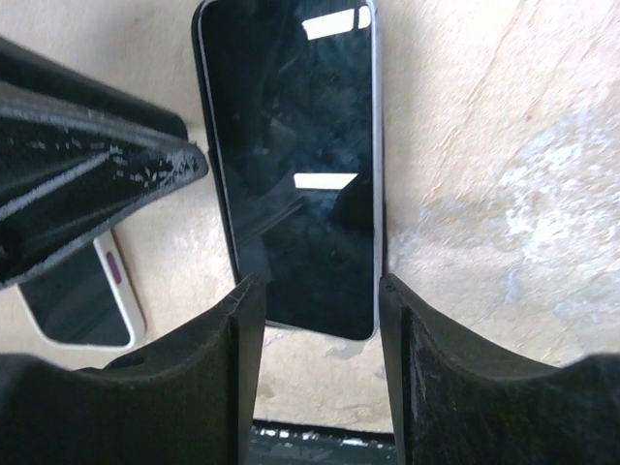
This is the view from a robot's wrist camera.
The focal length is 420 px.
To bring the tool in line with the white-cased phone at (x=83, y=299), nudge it left.
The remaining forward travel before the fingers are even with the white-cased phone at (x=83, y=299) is 4.0 centimetres.
